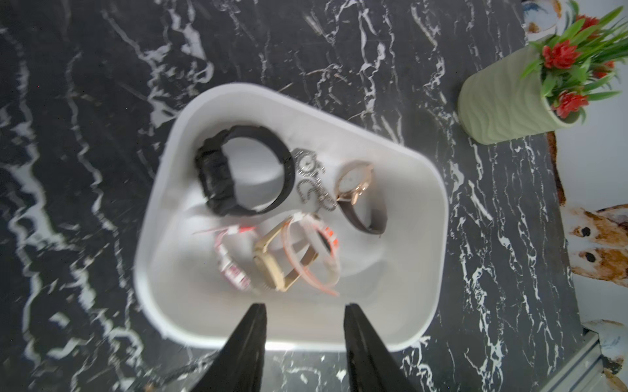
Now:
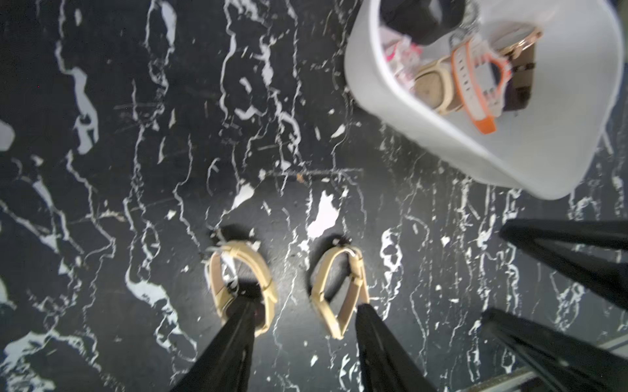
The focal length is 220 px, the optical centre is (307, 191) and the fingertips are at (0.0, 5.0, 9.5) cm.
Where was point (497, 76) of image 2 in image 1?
[327, 244]
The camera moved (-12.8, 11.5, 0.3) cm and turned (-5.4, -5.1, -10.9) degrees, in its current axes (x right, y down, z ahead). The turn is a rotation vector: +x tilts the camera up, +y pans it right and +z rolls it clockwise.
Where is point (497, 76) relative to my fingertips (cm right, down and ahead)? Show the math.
Same point in image 1: (327, 244)
Lens distortion: small
Corrected for the turn = (327, 244) rotated by (5.4, 5.1, 10.9) degrees = (338, 228)
Parallax in x = 338 − 497 = -159 px
Pixels from centre = 338 − 307 = 31 px
Depth = (focal length × move right − pixels from centre × move ahead) ÷ parallax = (220 × (-12.8) − 31 × 0.3) ÷ (-159) = (-2816 − 9.3) ÷ (-159) = -2825.3 ÷ (-159) = 17.8 cm
Right of the camera ≈ 15.5 cm
Down from the camera ≈ -8.7 cm
Offset = (right, down, depth) − fingertips = (15.5, -8.7, 17.8) − (0.0, 5.0, 9.5) = (15.5, -13.7, 8.3) cm
Would the fingertips close on that exact spot? no
